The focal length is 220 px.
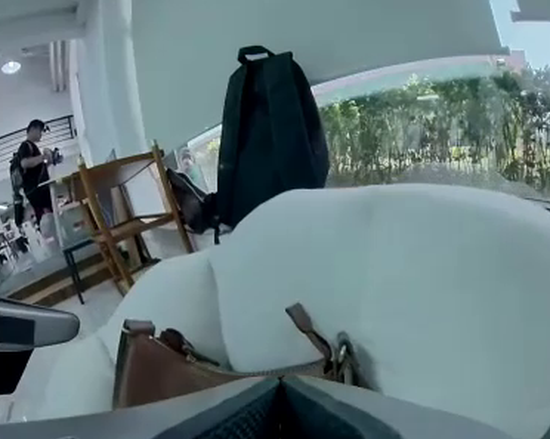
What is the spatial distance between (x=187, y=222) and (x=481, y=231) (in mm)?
760

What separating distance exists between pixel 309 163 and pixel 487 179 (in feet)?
2.43

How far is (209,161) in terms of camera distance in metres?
0.97

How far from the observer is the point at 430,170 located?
0.78m

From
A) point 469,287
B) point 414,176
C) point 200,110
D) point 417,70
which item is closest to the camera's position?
point 469,287

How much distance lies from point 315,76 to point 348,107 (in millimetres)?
141

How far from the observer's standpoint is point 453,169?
72.5cm

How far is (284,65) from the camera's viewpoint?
50.6cm

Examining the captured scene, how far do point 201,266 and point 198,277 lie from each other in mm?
17

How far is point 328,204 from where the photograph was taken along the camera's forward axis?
25.3 centimetres

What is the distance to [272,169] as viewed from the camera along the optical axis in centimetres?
52.8

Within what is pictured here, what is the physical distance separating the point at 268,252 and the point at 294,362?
134 mm

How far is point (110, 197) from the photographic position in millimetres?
1397

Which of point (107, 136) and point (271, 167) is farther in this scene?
point (107, 136)

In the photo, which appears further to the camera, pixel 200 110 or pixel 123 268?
pixel 200 110

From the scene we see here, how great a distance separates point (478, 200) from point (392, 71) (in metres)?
0.45

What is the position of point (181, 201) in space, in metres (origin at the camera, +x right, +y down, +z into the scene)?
(-0.315, -0.066, 0.736)

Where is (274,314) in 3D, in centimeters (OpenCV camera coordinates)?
(-0.2, 10.6, 23.4)

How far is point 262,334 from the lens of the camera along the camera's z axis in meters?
0.23

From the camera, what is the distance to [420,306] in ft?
0.49

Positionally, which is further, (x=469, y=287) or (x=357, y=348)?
(x=357, y=348)

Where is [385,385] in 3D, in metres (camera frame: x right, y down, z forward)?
(0.092, 0.135, 0.140)

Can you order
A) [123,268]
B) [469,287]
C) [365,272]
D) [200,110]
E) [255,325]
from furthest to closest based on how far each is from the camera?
[200,110]
[123,268]
[255,325]
[365,272]
[469,287]
